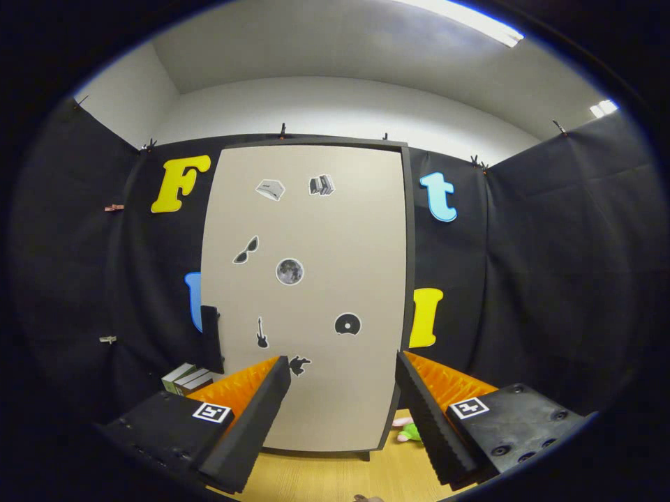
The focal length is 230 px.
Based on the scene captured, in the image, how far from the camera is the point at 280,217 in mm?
373

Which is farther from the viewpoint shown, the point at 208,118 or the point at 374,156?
the point at 208,118

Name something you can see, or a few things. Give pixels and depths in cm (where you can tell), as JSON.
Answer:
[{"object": "wooden tabletop", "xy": [336, 477]}, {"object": "dark handle", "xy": [211, 339], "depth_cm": 32.9}, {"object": "tall beige cabinet", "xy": [308, 293], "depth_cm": 35.6}]

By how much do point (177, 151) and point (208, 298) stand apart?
3.644 ft

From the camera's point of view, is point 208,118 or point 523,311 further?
point 208,118

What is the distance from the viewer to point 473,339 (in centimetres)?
86.8

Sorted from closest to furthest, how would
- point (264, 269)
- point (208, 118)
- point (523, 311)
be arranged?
point (264, 269), point (523, 311), point (208, 118)

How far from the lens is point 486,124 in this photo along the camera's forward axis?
3.786 ft

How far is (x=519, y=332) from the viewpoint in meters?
0.74

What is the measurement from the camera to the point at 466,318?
0.88 metres

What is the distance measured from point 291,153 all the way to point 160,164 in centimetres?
105.4

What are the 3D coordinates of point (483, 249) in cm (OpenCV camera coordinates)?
(70.9, -1.3, 93.4)

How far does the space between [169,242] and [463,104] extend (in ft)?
7.04

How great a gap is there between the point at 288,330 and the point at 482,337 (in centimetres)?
98.3

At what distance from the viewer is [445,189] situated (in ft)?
3.04

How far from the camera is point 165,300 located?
2.616 feet

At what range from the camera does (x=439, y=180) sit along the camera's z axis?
929mm

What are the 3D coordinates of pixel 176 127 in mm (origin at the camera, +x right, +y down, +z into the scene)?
(-1060, -957, 1024)
